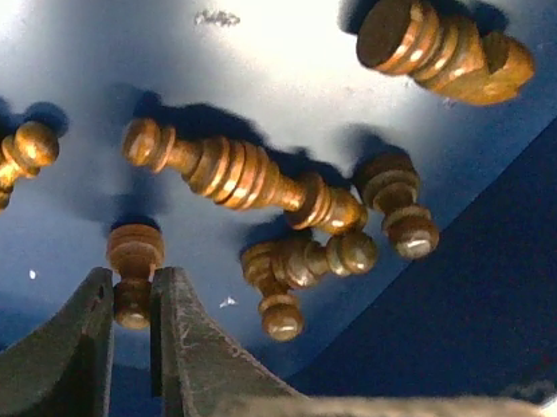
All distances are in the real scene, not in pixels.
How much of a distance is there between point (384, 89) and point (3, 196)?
0.095 m

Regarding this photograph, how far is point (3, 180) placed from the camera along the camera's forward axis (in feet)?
0.416

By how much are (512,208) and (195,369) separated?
11.2cm

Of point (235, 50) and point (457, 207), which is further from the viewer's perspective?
point (457, 207)

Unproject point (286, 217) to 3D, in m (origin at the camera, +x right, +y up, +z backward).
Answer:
(0.001, -0.002, -0.155)

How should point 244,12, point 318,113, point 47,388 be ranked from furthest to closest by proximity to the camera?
point 318,113 → point 244,12 → point 47,388

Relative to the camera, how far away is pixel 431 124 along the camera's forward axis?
0.504 feet

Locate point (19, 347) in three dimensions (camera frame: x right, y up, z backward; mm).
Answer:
(-41, -22, -87)

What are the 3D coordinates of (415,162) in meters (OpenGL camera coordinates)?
(0.035, 0.012, -0.162)

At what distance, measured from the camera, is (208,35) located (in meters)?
0.124

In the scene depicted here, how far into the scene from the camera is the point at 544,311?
0.149m

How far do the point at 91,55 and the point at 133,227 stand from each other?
0.162ft

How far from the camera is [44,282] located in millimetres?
168

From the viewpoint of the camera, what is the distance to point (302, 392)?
22.1cm

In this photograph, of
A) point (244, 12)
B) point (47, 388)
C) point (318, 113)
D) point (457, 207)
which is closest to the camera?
point (47, 388)

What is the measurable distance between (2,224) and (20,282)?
0.025 meters

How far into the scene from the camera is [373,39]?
123mm

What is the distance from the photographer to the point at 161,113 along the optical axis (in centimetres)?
13.5

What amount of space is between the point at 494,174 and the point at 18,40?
5.10 inches

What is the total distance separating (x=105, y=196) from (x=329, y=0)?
0.245ft

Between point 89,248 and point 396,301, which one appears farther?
point 396,301

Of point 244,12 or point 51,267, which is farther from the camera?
point 51,267

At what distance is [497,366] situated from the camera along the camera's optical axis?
0.155 meters
